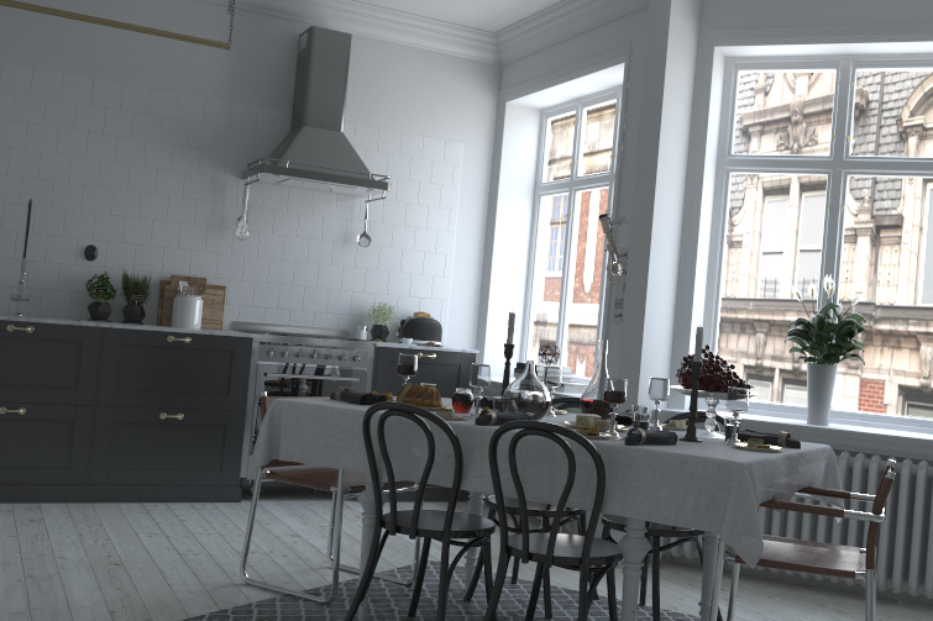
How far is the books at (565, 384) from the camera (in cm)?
697.0
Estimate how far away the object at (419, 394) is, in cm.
456.8
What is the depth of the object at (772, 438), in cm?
426.2
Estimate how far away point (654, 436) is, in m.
3.82
